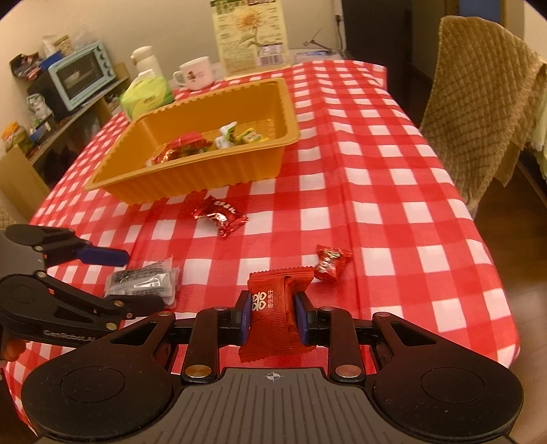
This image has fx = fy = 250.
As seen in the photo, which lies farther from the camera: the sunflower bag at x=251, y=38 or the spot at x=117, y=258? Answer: the sunflower bag at x=251, y=38
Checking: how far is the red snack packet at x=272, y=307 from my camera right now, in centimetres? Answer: about 12.9 cm
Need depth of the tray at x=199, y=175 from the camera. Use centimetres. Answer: about 28.0 cm
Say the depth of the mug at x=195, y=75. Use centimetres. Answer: about 56.6 cm
